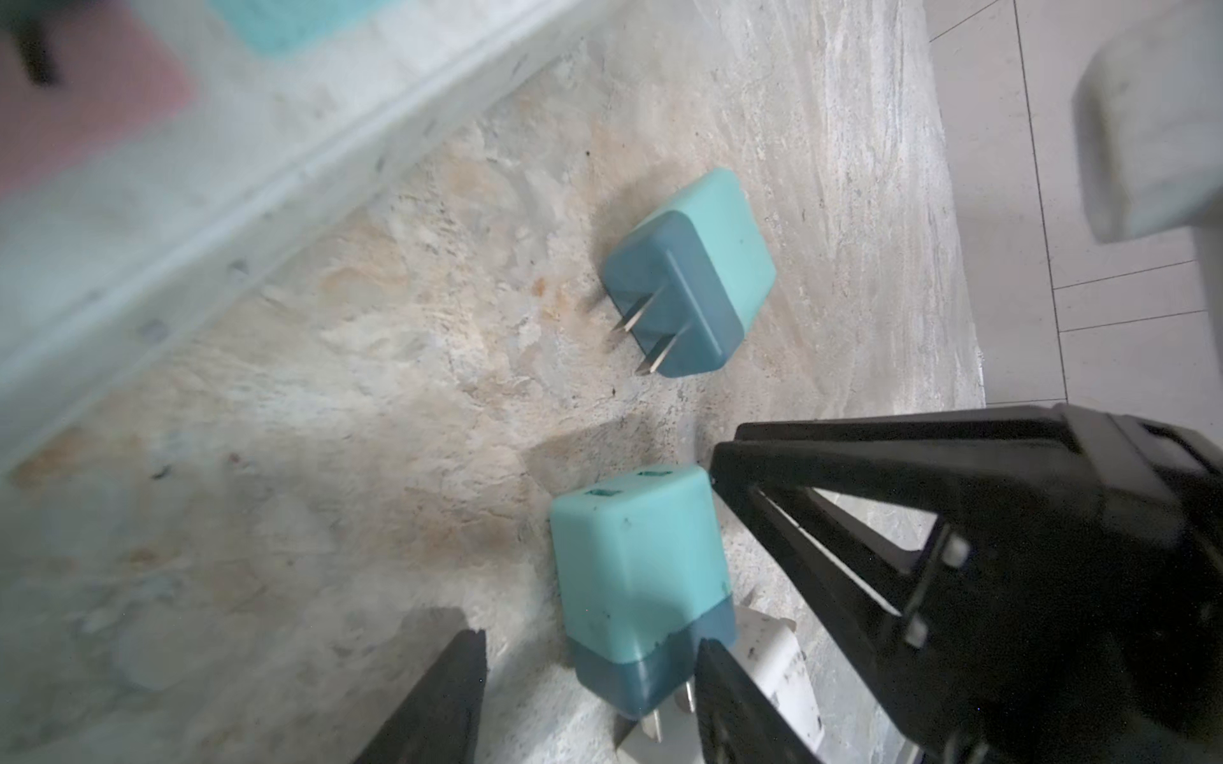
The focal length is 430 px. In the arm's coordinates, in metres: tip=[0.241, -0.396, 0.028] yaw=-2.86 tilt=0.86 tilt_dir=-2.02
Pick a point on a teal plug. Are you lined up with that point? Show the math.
Teal plug: pixel (643, 574)
Spot straight below the gripper: (595, 641)
Offset right in the image ≈ 0.007 m
Offset up in the image ≈ 0.014 m
Image right, in the arm's axes = (cos(yaw), sin(yaw)) = (cos(-2.86), sin(-2.86)) = (-0.961, -0.278)
Image up, in the arm's axes = (-sin(yaw), cos(yaw)) = (0.278, -0.961)
Move = offset right × image right + offset up × image up = 0.007 × (-0.961, -0.278) + 0.014 × (0.278, -0.961) = (-0.003, -0.015) m
Target = tip + move = (0.241, -0.396) + (-0.003, -0.015) = (0.238, -0.411) m
Length of the move = √((-0.003)² + (-0.015)²) = 0.015 m
Lined up (within 0.02 m)? 0.015 < 0.02, so yes
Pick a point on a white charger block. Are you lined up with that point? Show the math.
White charger block: pixel (766, 650)
Spot straight below the gripper: (595, 641)
Offset right in the image ≈ 0.059 m
Offset up in the image ≈ -0.015 m
Image right, in the arm's axes = (cos(yaw), sin(yaw)) = (cos(-2.86), sin(-2.86)) = (-0.961, -0.278)
Image up, in the arm's axes = (-sin(yaw), cos(yaw)) = (0.278, -0.961)
Move = offset right × image right + offset up × image up = 0.059 × (-0.961, -0.278) + (-0.015) × (0.278, -0.961) = (-0.061, -0.002) m
Target = tip + move = (0.241, -0.396) + (-0.061, -0.002) = (0.180, -0.398) m
Length of the move = √((-0.061)² + (-0.002)²) = 0.061 m
Lined up (within 0.02 m)? 0.061 ≥ 0.02, so no
